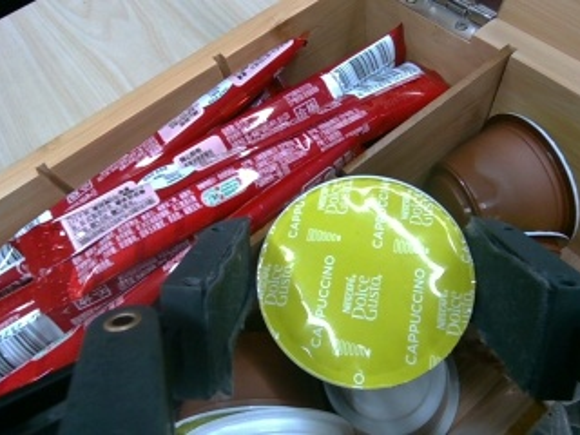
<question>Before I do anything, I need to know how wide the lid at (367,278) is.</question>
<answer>4.6 centimeters.</answer>
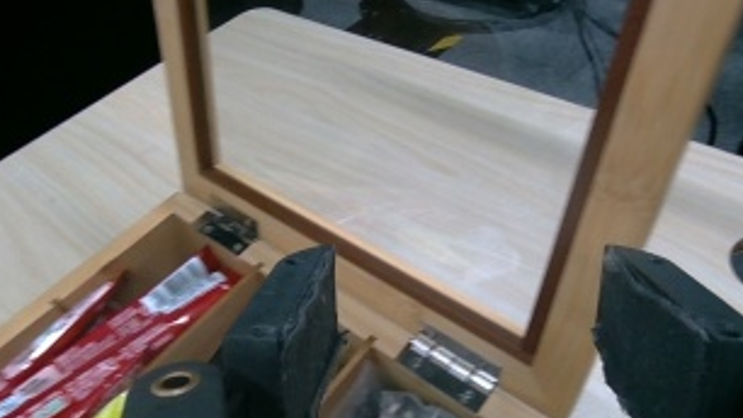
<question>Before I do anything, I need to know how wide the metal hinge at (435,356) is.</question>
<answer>1.8 centimeters.</answer>
